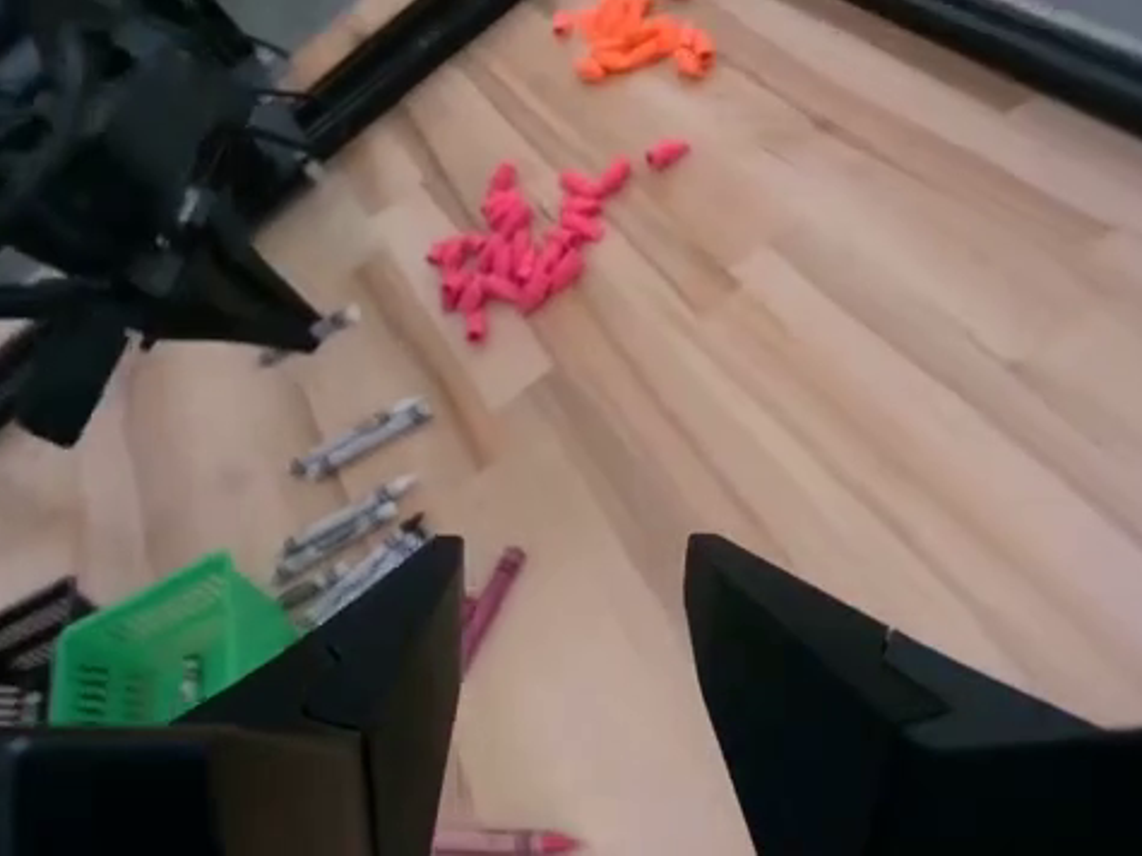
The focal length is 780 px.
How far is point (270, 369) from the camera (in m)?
0.52
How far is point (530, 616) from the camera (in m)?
0.35
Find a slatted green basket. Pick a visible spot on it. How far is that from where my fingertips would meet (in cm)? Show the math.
Where the fingertips would meet: at (583, 562), depth ≈ 10.9 cm
Slatted green basket: at (159, 650), depth ≈ 41.5 cm
Ahead = object depth − fingertip depth = 41.5 − 10.9 = 30.6 cm
Right of the fingertips ≈ -19.6 cm
Down from the fingertips ≈ 10.0 cm
Distance = √(ahead² + right² + down²) = √(30.6² + (-19.6)² + 10.0²) = 37.7 cm
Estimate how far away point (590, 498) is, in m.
0.36
